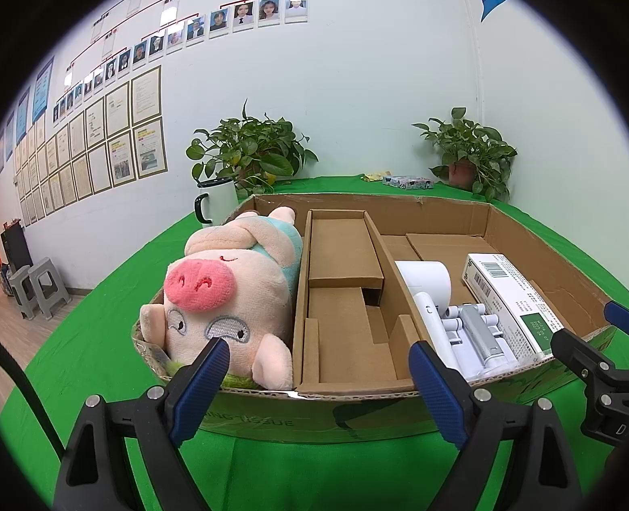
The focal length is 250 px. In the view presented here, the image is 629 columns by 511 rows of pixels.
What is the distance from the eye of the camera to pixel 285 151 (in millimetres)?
863

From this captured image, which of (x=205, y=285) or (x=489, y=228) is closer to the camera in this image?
(x=205, y=285)

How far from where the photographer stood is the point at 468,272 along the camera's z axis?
0.842 feet

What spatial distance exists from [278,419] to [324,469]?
0.05 meters

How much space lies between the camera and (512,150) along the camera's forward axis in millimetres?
686

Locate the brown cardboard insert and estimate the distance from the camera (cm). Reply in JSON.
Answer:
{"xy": [344, 300], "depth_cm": 20.3}

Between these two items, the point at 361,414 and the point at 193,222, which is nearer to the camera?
the point at 361,414

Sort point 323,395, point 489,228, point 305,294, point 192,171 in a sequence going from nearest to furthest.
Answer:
1. point 323,395
2. point 305,294
3. point 489,228
4. point 192,171

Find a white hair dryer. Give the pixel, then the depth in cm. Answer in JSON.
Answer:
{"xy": [427, 283], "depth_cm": 19.7}

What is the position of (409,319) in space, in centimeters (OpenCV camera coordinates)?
(5.9, 4.0, 14.4)

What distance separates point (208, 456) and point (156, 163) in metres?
1.41

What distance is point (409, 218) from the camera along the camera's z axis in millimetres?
397

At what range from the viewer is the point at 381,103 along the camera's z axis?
0.94m

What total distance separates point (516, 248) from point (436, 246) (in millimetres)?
141

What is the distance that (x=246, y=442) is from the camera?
124mm

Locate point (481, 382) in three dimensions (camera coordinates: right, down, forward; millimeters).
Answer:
(82, 60, 89)

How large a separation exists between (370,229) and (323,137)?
900 mm

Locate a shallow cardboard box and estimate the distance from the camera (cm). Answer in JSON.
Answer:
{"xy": [449, 207], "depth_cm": 38.4}

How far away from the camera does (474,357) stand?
15.8 centimetres

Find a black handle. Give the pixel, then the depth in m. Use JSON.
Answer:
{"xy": [198, 209], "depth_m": 0.425}

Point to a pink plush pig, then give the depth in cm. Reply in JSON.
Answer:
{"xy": [227, 300], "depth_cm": 12.1}

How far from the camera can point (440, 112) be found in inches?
36.27
